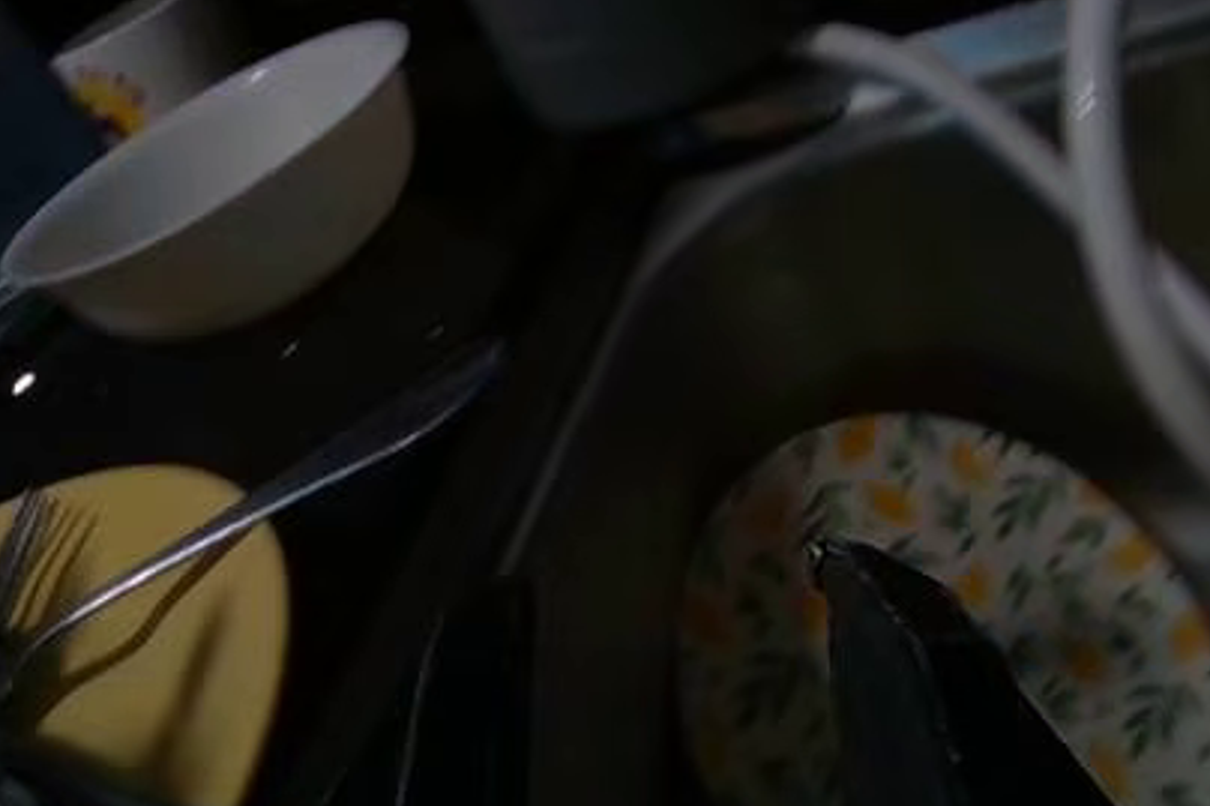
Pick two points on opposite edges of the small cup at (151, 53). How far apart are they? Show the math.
True span ≈ 7.4 cm
Edge pixels: (79, 99), (226, 7)
Apparent span = √((226 - 79)² + (99 - 7)²) = 173 px
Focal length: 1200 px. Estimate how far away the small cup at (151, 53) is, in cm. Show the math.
Depth = focal length × true span / apparent span = 1200 × 7.4 / 173 = 51.3 cm
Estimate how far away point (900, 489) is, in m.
0.40
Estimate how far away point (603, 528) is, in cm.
32.2
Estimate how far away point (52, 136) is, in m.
0.55
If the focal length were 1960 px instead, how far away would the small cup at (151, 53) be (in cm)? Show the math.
Depth = focal length × true span / apparent span = 1960 × 7.4 / 173 = 83.8 cm
